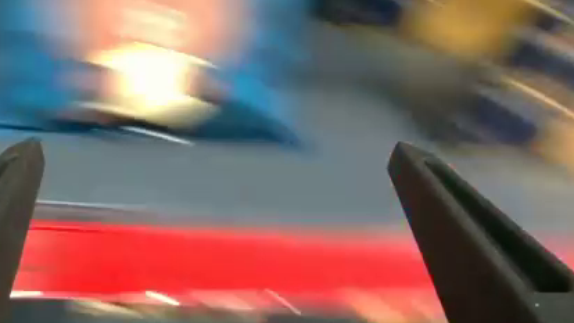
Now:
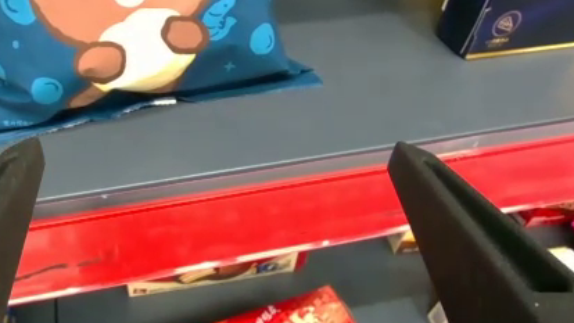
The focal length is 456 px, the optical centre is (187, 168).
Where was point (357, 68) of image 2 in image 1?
[343, 142]
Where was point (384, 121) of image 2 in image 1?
[359, 197]
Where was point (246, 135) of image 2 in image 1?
[230, 182]
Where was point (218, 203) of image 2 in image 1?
[191, 240]
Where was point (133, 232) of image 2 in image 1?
[106, 251]
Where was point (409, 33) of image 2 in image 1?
[397, 121]
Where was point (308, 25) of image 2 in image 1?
[307, 92]
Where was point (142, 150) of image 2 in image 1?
[130, 175]
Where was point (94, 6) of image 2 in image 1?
[118, 34]
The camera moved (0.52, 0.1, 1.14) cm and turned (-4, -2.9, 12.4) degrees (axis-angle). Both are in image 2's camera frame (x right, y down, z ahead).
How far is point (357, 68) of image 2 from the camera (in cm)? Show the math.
In image 1: (343, 142)
Lens distortion: small
Corrected for the turn = (343, 142) rotated by (4, 2.9, -12.4) degrees = (358, 73)
Shift in y = 73 - 68 = 5 px, too small to triangulate
Depth by eye ≈ 30.2 cm
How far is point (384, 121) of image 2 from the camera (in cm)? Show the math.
In image 1: (359, 197)
Lens distortion: small
Corrected for the turn = (359, 197) rotated by (4, 2.9, -12.4) degrees = (385, 125)
Shift in y = 125 - 121 = 4 px, too small to triangulate
Depth by eye ≈ 26.2 cm
